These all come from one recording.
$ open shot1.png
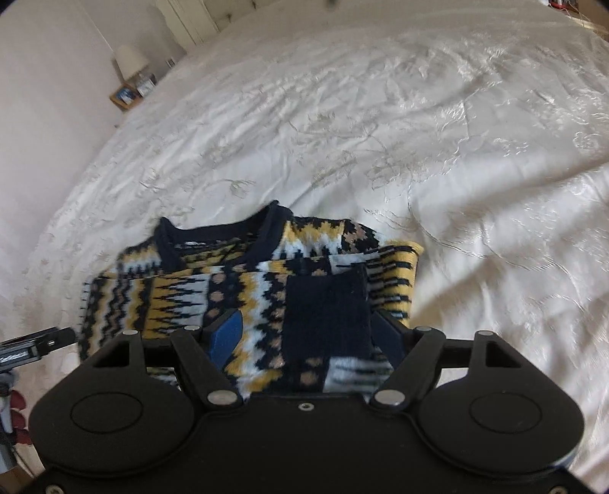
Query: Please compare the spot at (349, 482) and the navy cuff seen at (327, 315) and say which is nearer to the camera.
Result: The spot at (349, 482)
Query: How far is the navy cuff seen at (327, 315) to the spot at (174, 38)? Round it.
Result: 181 cm
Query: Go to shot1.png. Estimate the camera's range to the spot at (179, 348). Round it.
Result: 8 cm
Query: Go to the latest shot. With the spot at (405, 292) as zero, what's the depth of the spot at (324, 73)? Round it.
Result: 28 cm
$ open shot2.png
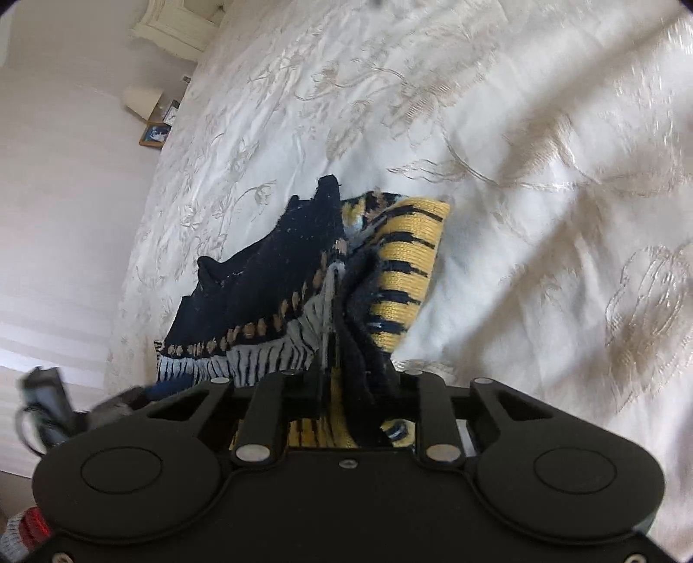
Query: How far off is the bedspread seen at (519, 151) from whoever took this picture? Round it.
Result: 14 cm
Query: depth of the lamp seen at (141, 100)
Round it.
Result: 131 cm
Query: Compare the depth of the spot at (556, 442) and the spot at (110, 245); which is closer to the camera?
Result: The spot at (556, 442)
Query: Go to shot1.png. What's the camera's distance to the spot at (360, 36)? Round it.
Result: 55 cm
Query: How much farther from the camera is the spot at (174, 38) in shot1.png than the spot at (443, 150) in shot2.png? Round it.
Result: 103 cm
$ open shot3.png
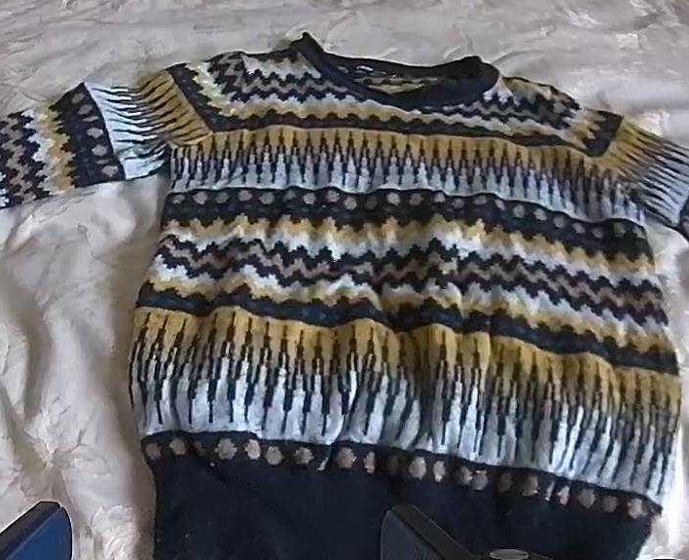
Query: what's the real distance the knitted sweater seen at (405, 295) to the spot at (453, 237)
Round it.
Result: 6 cm
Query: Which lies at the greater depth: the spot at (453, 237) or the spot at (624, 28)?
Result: The spot at (624, 28)
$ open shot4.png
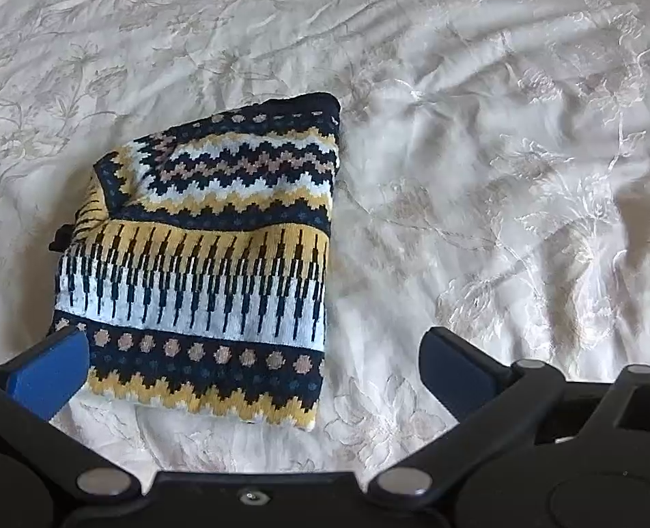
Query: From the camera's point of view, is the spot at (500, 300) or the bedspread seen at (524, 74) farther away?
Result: The bedspread seen at (524, 74)
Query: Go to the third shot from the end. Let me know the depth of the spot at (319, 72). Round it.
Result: 31 cm
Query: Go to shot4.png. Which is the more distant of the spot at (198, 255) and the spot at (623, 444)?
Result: The spot at (198, 255)
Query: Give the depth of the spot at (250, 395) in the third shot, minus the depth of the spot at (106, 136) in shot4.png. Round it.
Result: -7 cm
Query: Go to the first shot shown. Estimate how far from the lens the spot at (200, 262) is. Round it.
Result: 29 cm
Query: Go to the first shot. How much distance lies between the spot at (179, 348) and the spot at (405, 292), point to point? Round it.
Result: 15 cm
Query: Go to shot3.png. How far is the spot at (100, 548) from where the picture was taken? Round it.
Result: 36 cm
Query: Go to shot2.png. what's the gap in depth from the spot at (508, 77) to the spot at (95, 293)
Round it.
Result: 107 cm
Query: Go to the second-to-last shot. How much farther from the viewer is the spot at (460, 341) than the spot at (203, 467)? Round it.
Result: 6 cm
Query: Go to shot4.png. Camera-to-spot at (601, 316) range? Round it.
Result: 35 cm
